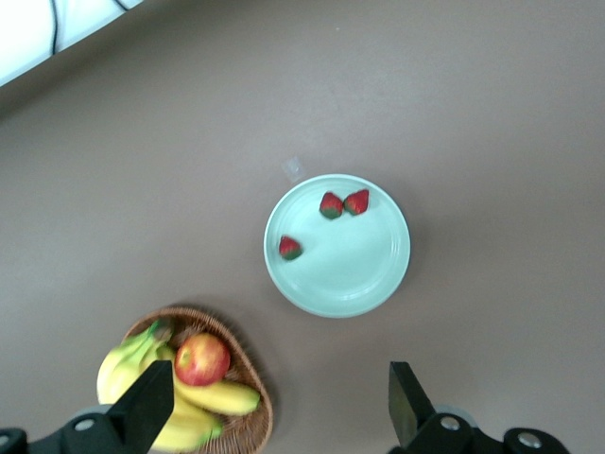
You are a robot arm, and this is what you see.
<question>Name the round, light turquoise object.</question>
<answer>A plate.</answer>
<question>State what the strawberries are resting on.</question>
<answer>A light turquoise plate.</answer>
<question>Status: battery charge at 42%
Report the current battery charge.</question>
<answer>The battery charge is at 42%.</answer>
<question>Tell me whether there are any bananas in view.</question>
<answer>Yes, there are.</answer>
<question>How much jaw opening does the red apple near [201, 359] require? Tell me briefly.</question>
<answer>Around 79 mm, I'd say.</answer>
